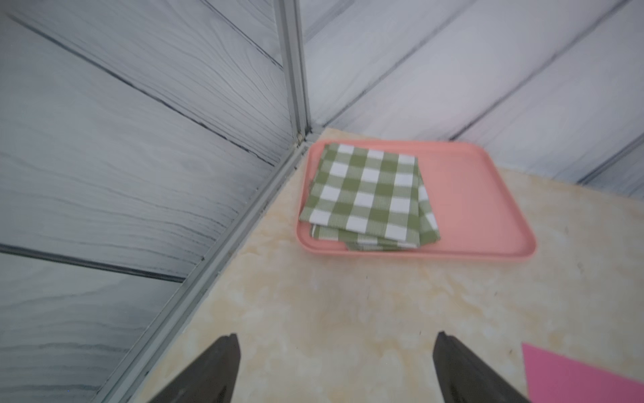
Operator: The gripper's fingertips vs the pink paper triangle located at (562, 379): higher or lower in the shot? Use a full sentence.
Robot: In the shot, the gripper's fingertips appear higher than the pink paper triangle located at (562, 379).
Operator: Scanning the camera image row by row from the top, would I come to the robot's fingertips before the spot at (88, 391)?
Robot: Yes.
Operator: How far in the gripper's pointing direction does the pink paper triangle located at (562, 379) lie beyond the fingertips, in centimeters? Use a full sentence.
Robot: Projected onto the approach axis, the distance from the fingertips to the pink paper triangle located at (562, 379) comes to 5.3 cm.
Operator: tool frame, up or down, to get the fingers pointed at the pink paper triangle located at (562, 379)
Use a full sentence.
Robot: To aim directly at the pink paper triangle located at (562, 379), the end effector must shift, in its own frame, down.
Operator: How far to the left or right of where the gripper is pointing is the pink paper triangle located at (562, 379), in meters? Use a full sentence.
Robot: Centering the tool tip on the pink paper triangle located at (562, 379) calls for a sideways translation of 0.212 m to the right.
